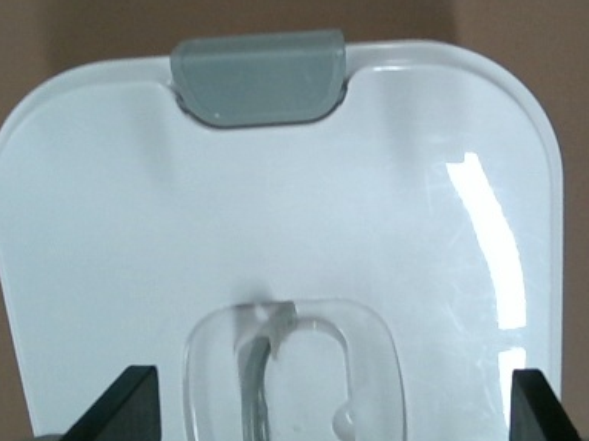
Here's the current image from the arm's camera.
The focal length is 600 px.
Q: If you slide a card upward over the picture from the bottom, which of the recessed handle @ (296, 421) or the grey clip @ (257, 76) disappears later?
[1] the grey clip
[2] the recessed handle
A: 1
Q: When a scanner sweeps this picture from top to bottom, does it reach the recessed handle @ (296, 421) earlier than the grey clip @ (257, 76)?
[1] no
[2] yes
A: 1
